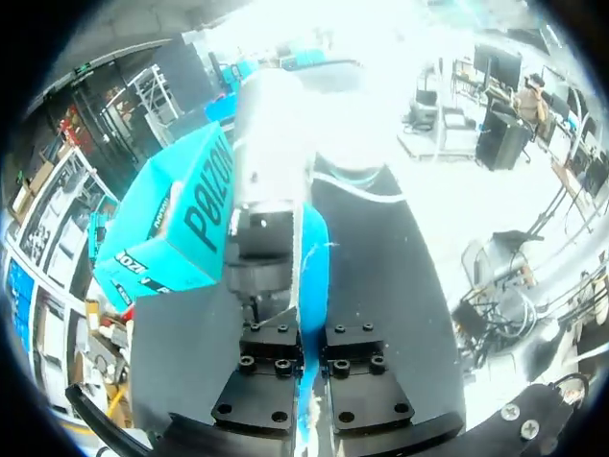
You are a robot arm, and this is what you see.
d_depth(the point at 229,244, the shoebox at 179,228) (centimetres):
13.4
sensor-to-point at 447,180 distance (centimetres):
130.7
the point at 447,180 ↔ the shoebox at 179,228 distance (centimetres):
173.3
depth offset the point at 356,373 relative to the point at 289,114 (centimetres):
-15.0
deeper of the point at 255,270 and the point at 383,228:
point at 383,228
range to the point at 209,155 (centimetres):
40.3
